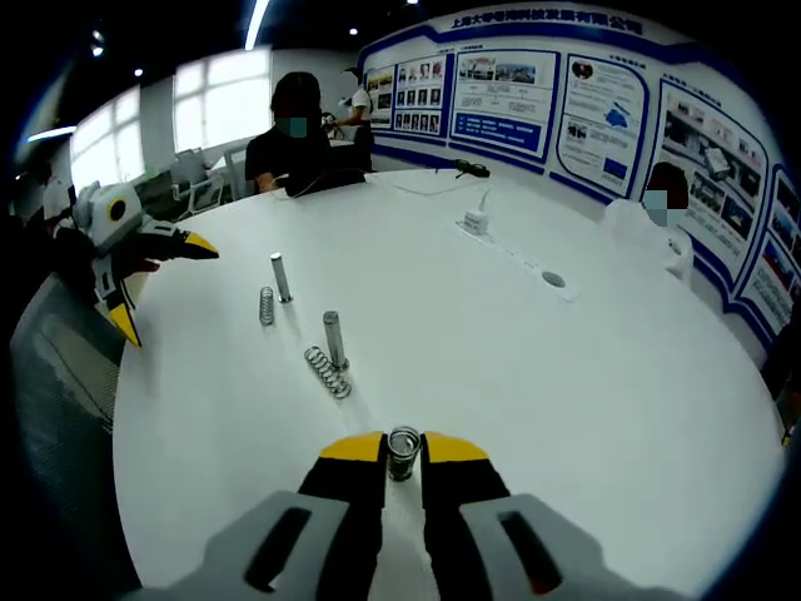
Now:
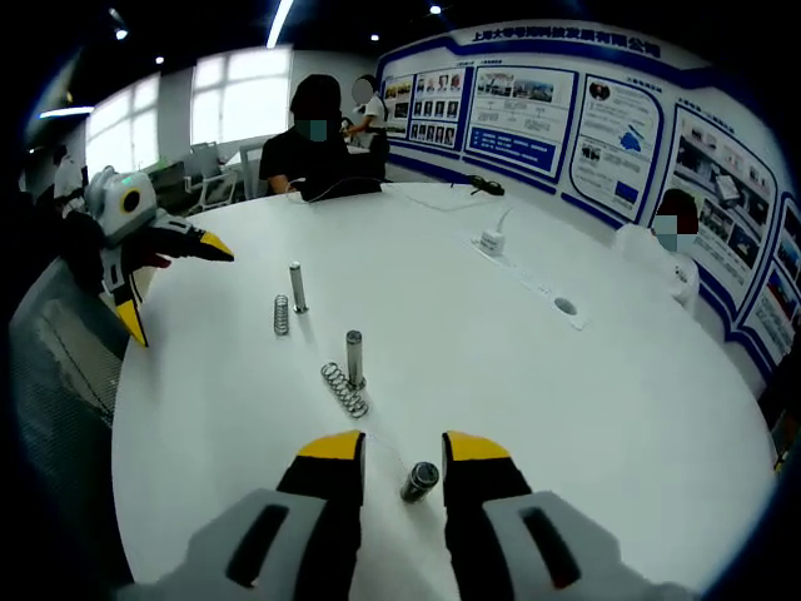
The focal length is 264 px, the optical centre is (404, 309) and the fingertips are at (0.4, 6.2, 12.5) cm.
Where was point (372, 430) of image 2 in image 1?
[355, 408]
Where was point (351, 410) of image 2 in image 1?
[334, 391]
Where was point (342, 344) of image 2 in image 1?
[321, 327]
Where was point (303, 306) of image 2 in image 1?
[287, 295]
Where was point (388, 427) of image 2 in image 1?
[371, 404]
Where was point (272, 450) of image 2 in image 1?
[270, 445]
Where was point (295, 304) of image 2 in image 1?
[280, 295]
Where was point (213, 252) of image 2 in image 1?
[198, 251]
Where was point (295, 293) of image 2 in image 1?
[279, 284]
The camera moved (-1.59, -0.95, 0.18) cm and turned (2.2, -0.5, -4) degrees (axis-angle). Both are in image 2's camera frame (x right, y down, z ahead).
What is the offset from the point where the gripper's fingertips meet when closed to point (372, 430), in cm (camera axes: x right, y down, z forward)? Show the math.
Match in image 1: (355, 408)
Lens distortion: small
Corrected for the turn = (355, 408) rotated by (-2.2, 0.5, 4) degrees = (349, 416)
Disparity in x = 349 - 372 = -23 px
Pixels from centre = 349 - 404 = -55 px
Depth = (focal length × move right - pixels from centre × move ahead) / disparity = (264 × (-1.59) - (-55) × 0.18) / (-23) = (-419.76 - (-9.9)) / (-23) = -409.86 / (-23) = 17.8 cm
Right of the camera ≈ -2.4 cm
Down from the camera ≈ 8.9 cm
From the fingertips = (right, down, depth) - fingertips = (-2.4, 8.9, 17.8) - (0.4, 6.2, 12.5) = (-2.8, 2.7, 5.3) cm
Between the fingers? no
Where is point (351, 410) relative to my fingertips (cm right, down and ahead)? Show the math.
Match in image 1: (334, 391)
Lens distortion: small
Corrected for the turn = (334, 391) rotated by (-2.2, 0.5, 4) degrees = (330, 397)
Disparity in x = 330 - 351 = -21 px
Pixels from centre = 330 - 404 = -74 px
Depth = (focal length × move right - pixels from centre × move ahead) / disparity = (264 × (-1.59) - (-74) × 0.18) / (-21) = (-419.76 - (-13.32)) / (-21) = -406.44 / (-21) = 19.4 cm
Right of the camera ≈ -4.2 cm
Down from the camera ≈ 8.0 cm
From the fingertips = (right, down, depth) - fingertips = (-4.2, 8.0, 19.4) - (0.4, 6.2, 12.5) = (-4.6, 1.8, 6.9) cm
Between the fingers? no
